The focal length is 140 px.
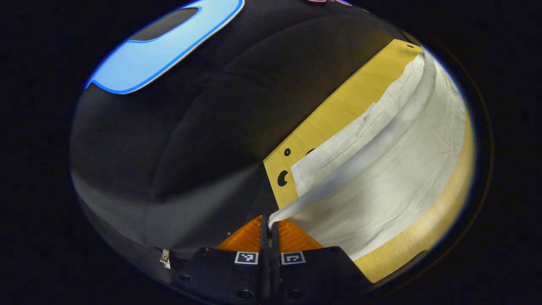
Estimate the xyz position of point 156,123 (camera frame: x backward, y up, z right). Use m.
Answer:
(-0.168, 0.062, -0.200)

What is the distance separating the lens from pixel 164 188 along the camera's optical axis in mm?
269

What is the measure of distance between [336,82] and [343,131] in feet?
0.595

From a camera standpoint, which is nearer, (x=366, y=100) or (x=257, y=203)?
(x=366, y=100)

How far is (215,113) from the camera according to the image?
223 mm

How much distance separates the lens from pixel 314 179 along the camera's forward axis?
27.4cm

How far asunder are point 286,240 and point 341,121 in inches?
12.38

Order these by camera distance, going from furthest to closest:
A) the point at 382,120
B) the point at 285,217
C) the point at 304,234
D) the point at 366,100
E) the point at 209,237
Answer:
1. the point at 209,237
2. the point at 366,100
3. the point at 382,120
4. the point at 285,217
5. the point at 304,234

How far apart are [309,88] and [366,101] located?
15.5 centimetres

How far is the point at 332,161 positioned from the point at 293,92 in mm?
190

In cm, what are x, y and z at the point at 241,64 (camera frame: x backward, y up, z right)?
(-17.1, 16.7, -4.7)

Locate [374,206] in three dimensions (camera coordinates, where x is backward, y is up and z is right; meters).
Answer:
(-0.153, -0.092, 0.164)

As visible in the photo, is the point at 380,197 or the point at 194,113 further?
the point at 194,113

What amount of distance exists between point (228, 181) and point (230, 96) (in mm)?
278

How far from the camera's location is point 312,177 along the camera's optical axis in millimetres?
281

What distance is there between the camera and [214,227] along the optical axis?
1.181 feet

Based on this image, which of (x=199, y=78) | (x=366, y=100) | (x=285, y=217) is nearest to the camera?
(x=285, y=217)

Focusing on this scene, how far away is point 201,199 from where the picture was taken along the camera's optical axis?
0.344m

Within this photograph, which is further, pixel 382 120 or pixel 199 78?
pixel 382 120

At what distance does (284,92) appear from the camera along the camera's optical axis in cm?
26.0

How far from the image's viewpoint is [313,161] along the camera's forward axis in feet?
0.972

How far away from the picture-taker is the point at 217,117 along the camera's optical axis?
23.1 centimetres
